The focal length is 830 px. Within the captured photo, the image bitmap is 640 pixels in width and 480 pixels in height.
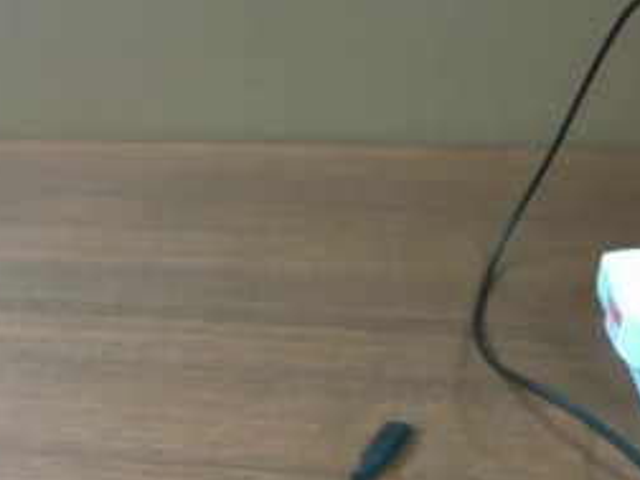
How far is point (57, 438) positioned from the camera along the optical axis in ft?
1.227

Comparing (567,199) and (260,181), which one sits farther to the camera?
(260,181)

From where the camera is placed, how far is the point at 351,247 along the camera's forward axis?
19.77 inches

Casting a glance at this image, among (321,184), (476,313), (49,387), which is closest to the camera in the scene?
(49,387)

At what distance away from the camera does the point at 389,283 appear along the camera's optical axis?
1.532ft

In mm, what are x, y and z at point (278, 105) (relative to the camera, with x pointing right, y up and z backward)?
(-32, 104, -630)

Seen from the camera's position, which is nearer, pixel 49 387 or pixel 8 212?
pixel 49 387

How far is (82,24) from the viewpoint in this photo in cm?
61.6

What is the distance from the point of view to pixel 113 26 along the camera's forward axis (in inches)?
24.17

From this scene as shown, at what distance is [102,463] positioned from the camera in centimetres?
35.9

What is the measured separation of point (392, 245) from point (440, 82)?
16.4 cm

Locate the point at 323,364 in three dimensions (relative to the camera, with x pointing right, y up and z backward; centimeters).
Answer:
(0.2, -6.0, -40.8)

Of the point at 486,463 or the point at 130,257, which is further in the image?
the point at 130,257

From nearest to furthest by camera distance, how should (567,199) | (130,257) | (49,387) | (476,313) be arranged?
1. (49,387)
2. (476,313)
3. (130,257)
4. (567,199)

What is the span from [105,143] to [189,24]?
0.121 meters

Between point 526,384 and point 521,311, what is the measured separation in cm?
5.9

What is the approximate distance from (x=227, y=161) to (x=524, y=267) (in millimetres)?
246

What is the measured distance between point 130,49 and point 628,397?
0.433m

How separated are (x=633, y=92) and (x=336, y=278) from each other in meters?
0.282

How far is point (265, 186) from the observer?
576 millimetres

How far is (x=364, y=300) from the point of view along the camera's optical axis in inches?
17.85

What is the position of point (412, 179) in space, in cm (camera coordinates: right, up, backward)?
(6.6, 4.4, -57.7)

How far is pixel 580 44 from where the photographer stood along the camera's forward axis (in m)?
0.576
